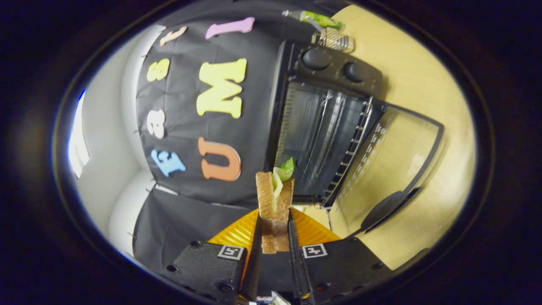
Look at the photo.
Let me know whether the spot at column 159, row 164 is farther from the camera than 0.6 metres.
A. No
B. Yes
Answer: B
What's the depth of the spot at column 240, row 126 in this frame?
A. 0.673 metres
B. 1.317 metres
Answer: A
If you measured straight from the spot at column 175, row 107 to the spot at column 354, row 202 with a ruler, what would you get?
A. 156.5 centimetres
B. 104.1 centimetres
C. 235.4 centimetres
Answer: B
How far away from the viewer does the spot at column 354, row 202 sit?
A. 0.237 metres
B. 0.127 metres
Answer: A
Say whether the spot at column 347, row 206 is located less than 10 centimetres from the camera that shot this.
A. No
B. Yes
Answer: A
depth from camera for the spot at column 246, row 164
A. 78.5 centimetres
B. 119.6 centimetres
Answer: A
